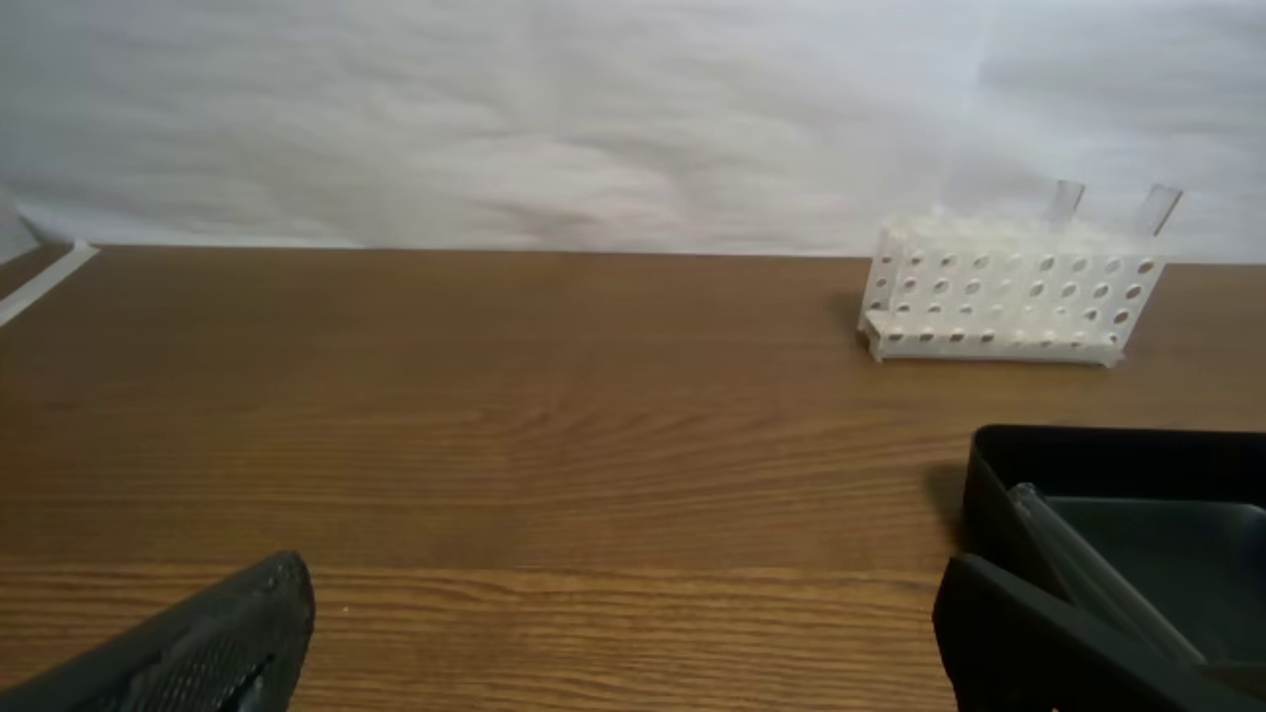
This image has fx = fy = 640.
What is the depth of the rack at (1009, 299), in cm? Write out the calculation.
Real span ≈ 18.9 cm
Opposite edges: (870, 269), (1159, 276)
Span in pixels = √((1159 - 870)² + (276 - 269)²) = 289 px
Depth = focal length × real span / span in pixels = 640 × 18.9 / 289 = 41.9 cm
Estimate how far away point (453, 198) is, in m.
0.607
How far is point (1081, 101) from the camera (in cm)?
55.1
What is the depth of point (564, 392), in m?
0.432
